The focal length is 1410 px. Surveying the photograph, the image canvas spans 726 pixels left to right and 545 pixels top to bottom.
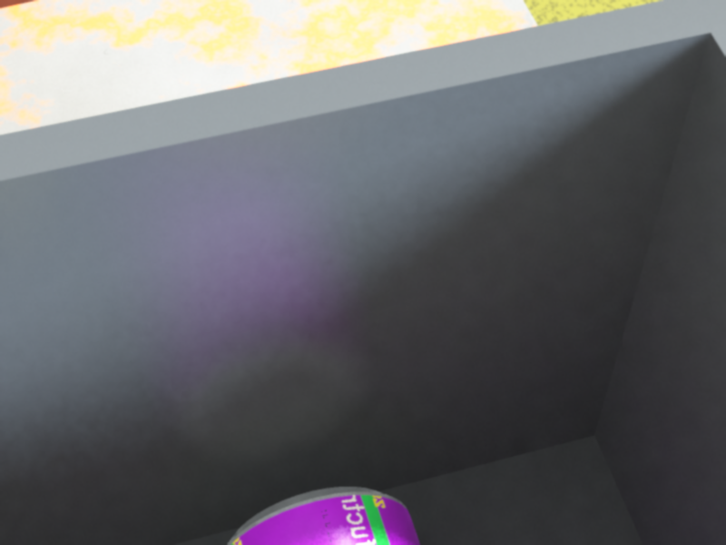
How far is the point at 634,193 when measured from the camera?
329 mm

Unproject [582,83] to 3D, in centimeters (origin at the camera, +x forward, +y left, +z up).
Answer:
(29.2, -4.6, 3.9)

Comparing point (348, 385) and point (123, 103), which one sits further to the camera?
point (123, 103)

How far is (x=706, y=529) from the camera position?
355 millimetres

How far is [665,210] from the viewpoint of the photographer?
1.098 ft

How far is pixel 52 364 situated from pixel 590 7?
4.758ft

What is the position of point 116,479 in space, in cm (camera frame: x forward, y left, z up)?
(36.4, 6.4, -5.4)

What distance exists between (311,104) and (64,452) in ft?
0.40

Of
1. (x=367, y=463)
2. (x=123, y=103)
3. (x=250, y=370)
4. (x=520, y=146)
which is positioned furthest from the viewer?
(x=123, y=103)

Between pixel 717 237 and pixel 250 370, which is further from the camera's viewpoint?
pixel 250 370

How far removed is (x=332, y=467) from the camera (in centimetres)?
39.3

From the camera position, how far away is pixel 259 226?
0.30m

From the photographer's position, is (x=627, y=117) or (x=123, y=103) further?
(x=123, y=103)

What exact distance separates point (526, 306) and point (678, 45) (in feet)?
0.29

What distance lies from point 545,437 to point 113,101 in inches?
8.02

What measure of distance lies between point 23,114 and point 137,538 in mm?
181

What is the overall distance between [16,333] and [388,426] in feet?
0.39

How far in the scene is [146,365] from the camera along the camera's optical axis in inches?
12.90

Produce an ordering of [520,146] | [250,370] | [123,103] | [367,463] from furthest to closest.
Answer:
[123,103], [367,463], [250,370], [520,146]

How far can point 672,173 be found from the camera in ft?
1.07

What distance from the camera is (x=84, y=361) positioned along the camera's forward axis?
1.048 feet

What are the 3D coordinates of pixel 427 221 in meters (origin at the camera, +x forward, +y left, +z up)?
(0.315, -0.015, 0.011)

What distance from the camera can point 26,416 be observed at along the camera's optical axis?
33.0 centimetres
